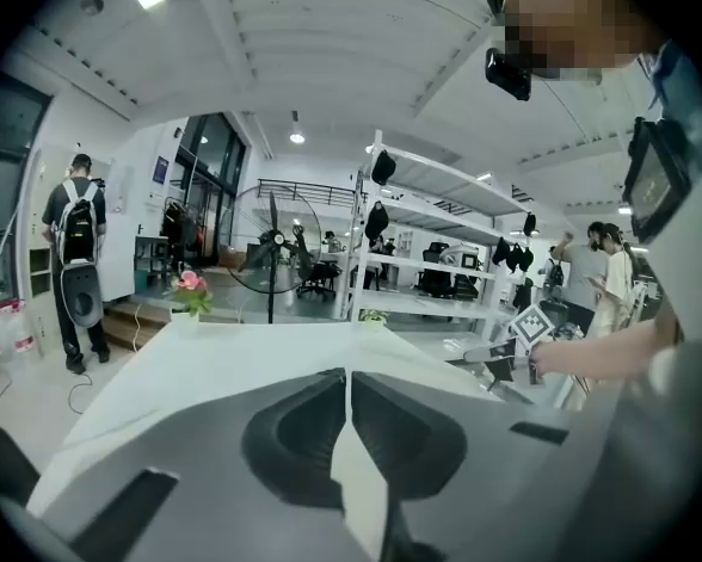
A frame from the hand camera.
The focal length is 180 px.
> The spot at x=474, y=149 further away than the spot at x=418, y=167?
Yep.
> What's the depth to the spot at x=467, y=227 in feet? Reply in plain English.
It's about 4.7 feet away.
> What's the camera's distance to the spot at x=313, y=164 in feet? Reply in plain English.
20.9 feet, roughly.
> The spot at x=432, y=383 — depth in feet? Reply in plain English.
1.1 feet, roughly.
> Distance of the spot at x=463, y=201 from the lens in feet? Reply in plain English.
That's 6.1 feet.
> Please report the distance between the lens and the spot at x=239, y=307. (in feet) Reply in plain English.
Around 6.2 feet.
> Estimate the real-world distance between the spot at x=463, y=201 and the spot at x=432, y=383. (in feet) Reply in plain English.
7.4 feet or so.
